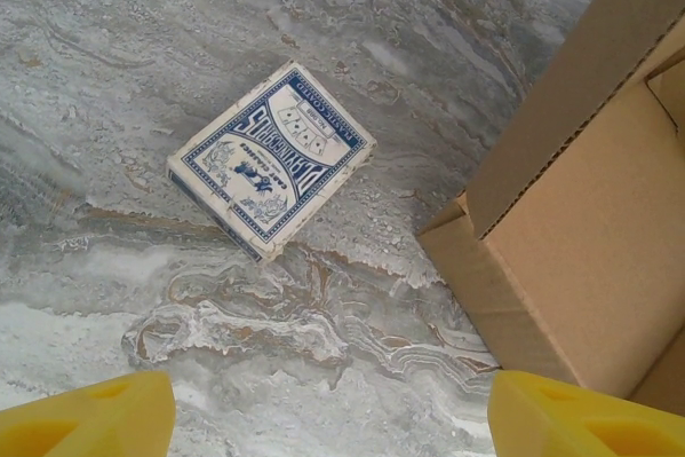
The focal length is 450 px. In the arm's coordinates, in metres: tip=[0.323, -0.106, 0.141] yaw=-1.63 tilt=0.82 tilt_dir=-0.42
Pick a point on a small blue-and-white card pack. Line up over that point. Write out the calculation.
Small blue-and-white card pack: at (270, 158)
Where the gripper would land: (236, 382)
Error right in the image ≈ 0.008 m
Error up in the image ≈ 0.104 m
Image right, in the arm's axes = (cos(yaw), sin(yaw)) = (cos(-1.63), sin(-1.63)) = (-0.059, -0.998)
Image up, in the arm's axes = (-sin(yaw), cos(yaw)) = (0.998, -0.059)
Move = error right × image right + error up × image up = 0.008 × (-0.059, -0.998) + 0.104 × (0.998, -0.059) = (0.103, -0.014) m
New position = tip + move = (0.323, -0.106) + (0.103, -0.014) = (0.426, -0.120) m
Distance to move = √(0.103² + (-0.014)²) = 0.104 m
Lined up already (within 0.02 m)? 0.104 ≥ 0.02, so no
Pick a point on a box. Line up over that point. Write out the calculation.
Box: at (594, 238)
Where the gripper would land: (236, 382)
Error right in the image ≈ 0.225 m
Error up in the image ≈ 0.085 m
Image right, in the arm's axes = (cos(yaw), sin(yaw)) = (cos(-1.63), sin(-1.63)) = (-0.059, -0.998)
Image up, in the arm's axes = (-sin(yaw), cos(yaw)) = (0.998, -0.059)
Move = error right × image right + error up × image up = 0.225 × (-0.059, -0.998) + 0.085 × (0.998, -0.059) = (0.072, -0.230) m
New position = tip + move = (0.323, -0.106) + (0.072, -0.230) = (0.395, -0.336) m
Distance to move = √(0.072² + (-0.230)²) = 0.241 m
Lined up already (within 0.02 m)? 0.241 ≥ 0.02, so no
